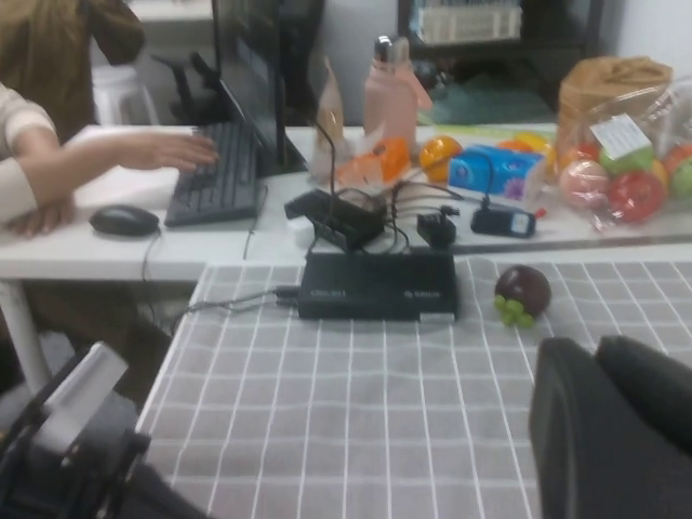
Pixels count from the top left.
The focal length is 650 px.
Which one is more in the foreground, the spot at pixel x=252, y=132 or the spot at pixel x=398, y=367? the spot at pixel x=398, y=367
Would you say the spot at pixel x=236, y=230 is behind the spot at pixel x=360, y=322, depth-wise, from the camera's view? yes
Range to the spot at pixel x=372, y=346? about 699 mm
